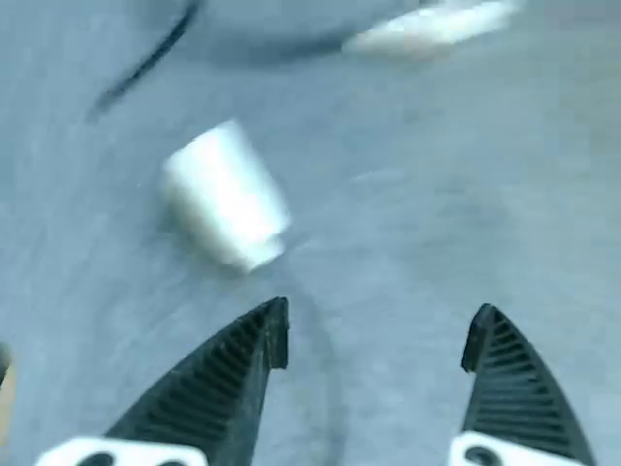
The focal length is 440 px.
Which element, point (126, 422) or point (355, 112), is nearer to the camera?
point (126, 422)

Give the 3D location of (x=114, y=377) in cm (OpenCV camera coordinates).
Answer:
(-9.0, 6.3, 19.1)

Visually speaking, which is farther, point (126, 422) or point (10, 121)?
point (10, 121)

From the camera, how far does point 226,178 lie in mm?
187

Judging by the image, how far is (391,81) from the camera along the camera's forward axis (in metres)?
0.188

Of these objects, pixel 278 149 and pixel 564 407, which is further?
pixel 278 149

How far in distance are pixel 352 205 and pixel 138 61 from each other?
0.109 meters

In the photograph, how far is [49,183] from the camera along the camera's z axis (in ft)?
0.612

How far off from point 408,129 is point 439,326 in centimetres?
8.8

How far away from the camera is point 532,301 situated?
0.654ft

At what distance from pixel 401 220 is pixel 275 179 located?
5.8 centimetres

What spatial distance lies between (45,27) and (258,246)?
0.419 ft

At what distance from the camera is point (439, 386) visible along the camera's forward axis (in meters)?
0.196

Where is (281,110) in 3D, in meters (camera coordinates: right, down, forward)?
(-0.017, -0.053, 0.188)

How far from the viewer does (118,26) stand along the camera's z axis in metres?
0.185

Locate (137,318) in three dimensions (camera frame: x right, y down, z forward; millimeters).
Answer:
(-80, 37, 190)

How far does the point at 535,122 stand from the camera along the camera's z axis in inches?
7.63

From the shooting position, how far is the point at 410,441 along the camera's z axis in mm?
197

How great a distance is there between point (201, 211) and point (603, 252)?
18.2 centimetres

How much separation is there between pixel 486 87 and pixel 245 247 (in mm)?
125

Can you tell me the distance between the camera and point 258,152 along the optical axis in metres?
0.187
